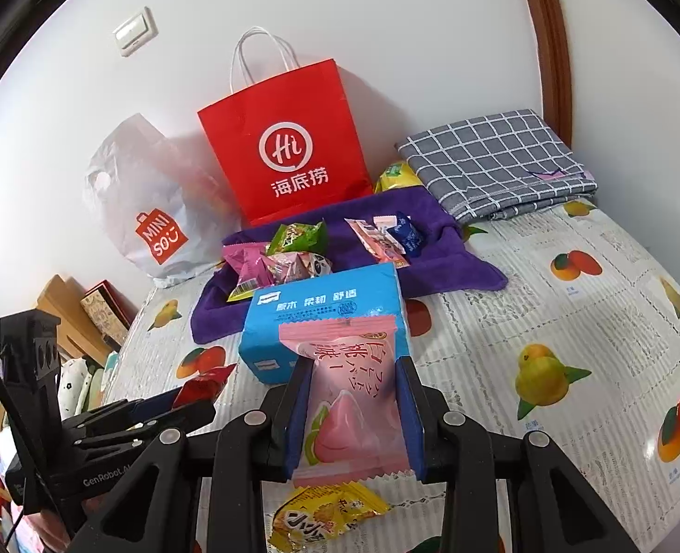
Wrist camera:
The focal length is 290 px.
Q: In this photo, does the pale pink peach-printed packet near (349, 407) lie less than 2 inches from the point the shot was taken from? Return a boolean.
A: false
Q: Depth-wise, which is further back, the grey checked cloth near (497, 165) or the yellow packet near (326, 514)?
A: grey checked cloth
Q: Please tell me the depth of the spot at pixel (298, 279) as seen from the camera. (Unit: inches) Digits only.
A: 13.1
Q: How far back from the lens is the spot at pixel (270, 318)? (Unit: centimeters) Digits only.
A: 26.5
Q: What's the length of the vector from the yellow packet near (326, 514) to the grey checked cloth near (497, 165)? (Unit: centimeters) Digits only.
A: 53.9
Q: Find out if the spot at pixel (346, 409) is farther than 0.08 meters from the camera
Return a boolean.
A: true
